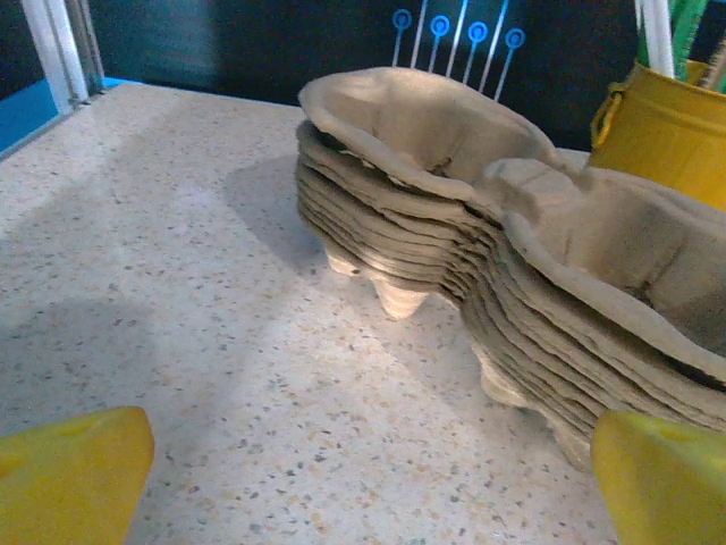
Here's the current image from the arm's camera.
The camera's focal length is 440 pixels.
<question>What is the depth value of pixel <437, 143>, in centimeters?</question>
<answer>24.1 centimeters</answer>
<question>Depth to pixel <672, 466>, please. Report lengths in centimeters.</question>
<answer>7.0 centimeters</answer>
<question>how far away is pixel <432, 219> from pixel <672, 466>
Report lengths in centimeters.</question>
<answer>11.7 centimeters</answer>
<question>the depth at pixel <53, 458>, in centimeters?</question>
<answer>6.9 centimeters</answer>
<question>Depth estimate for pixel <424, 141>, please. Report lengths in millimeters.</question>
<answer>246 millimeters</answer>
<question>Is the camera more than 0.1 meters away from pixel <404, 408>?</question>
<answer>Yes</answer>
